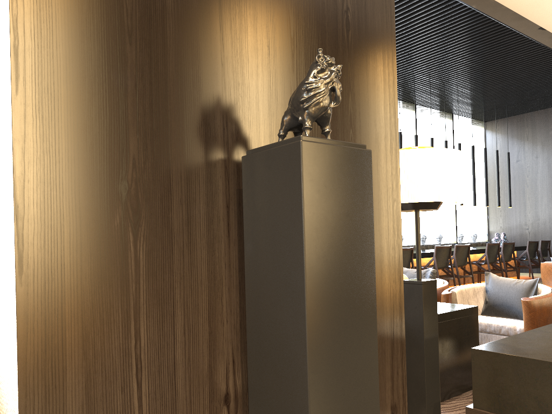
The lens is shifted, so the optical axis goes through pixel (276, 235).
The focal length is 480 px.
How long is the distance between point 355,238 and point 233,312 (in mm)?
387

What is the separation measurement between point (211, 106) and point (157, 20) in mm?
240

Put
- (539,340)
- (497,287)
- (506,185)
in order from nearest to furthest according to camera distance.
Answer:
(539,340) → (497,287) → (506,185)

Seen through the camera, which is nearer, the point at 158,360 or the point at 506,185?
the point at 158,360

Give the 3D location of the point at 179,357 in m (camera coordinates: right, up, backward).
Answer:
(-0.24, -0.30, -1.19)

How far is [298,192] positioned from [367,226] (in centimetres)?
23

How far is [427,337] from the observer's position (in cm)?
196

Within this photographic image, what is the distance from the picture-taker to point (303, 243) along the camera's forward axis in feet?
3.50

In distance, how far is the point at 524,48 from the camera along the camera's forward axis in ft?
25.0

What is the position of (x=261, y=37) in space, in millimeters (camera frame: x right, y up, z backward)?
(-41, 569, -1372)

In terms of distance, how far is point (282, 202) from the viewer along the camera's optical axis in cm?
112

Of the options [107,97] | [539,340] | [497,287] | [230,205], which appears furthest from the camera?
[497,287]

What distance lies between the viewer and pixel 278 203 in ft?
3.72

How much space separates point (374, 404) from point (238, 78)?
0.93 meters

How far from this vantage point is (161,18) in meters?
1.18

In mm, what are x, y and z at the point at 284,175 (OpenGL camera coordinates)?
(20, 140, -1116)

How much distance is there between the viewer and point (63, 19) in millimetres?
1038

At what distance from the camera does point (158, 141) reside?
1167 mm

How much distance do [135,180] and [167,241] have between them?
0.16m

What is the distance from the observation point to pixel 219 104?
128cm

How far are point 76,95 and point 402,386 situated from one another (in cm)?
141

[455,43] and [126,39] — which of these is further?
[455,43]

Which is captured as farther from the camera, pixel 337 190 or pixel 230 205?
pixel 230 205
